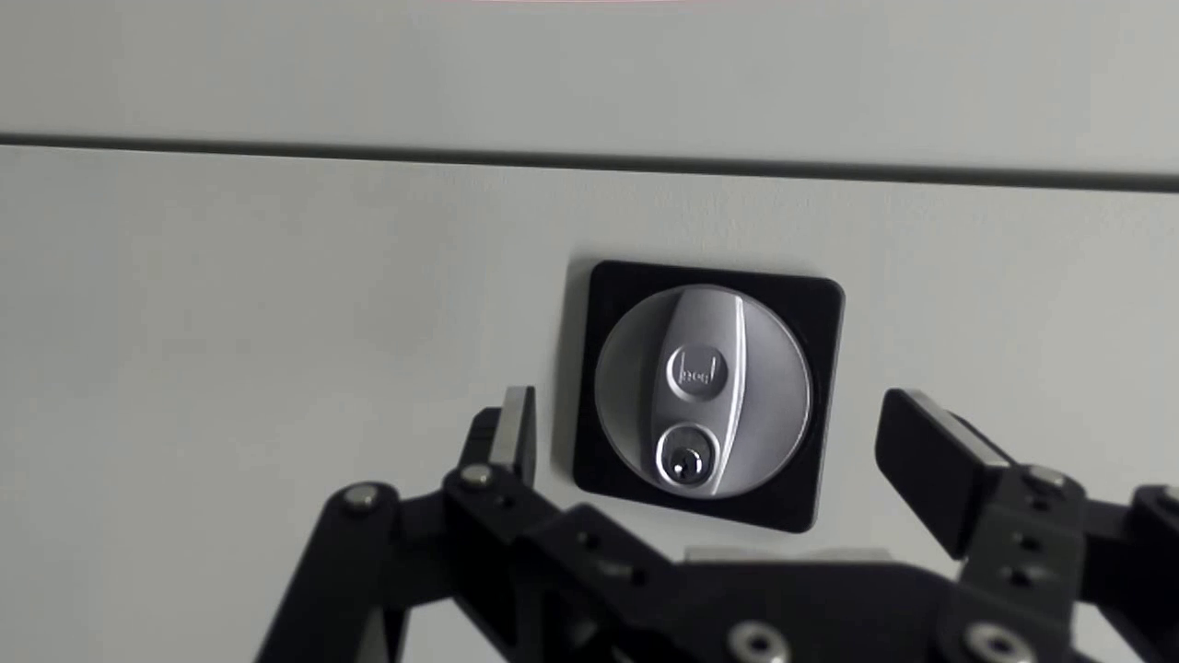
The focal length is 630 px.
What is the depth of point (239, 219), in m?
0.283
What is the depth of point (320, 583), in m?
0.088
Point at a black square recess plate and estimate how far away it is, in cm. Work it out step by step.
Position in the image: (804, 297)
Endpoints: (581, 381), (828, 407)
Span in the image = sqrt((828 - 581)^2 + (407 - 381)^2) = 248 px
True span ≈ 8.6 cm
Distance from the camera = focal length * true span / span in the image = 630 * 8.6 / 248 = 21.8 cm
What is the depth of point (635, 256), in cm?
23.0
